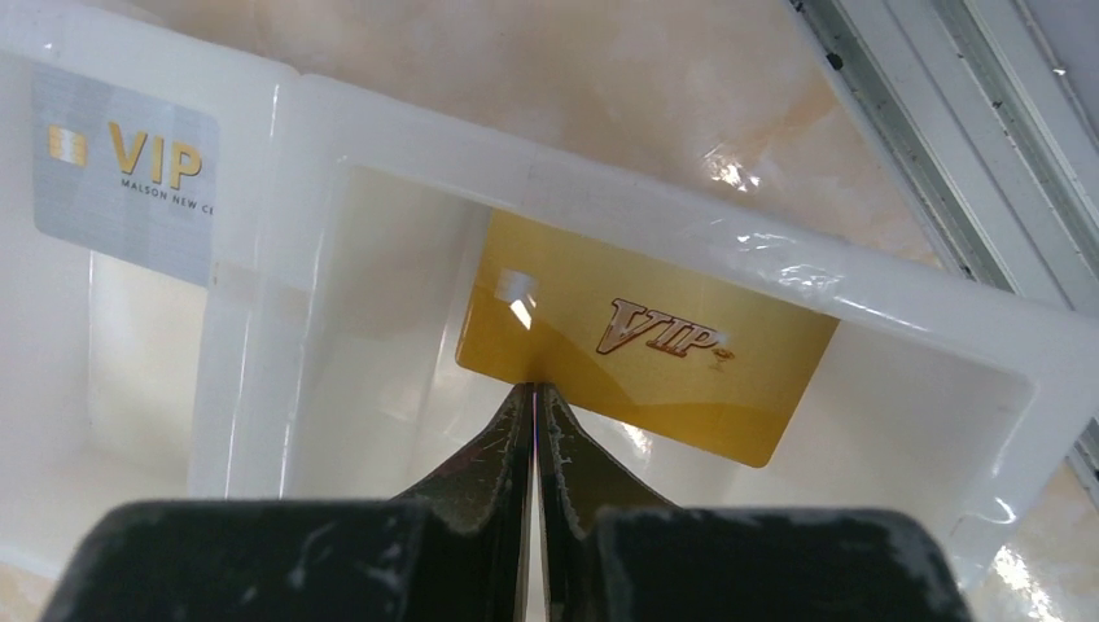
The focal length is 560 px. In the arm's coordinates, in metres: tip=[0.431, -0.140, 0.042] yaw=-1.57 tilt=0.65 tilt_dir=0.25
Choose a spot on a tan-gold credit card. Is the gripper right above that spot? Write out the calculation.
Tan-gold credit card: pixel (669, 350)
Spot straight below the gripper: (549, 365)
Gap right in the image ≈ 0.034 m
Gap up in the image ≈ 0.015 m
Image right, in the arm's axes = (cos(yaw), sin(yaw)) = (cos(-1.57), sin(-1.57)) = (0.001, -1.000)
Image up, in the arm's axes = (-sin(yaw), cos(yaw)) = (1.000, 0.001)
Move = gap right * image right + gap up * image up = 0.034 * (0.001, -1.000) + 0.015 * (1.000, 0.001) = (0.015, -0.034) m
Target = tip + move = (0.431, -0.140) + (0.015, -0.034) = (0.446, -0.174) m
Distance to move = sqrt(0.015^2 + (-0.034)^2) = 0.037 m
Lined up (within 0.02 m)? 0.037 >= 0.02, so no
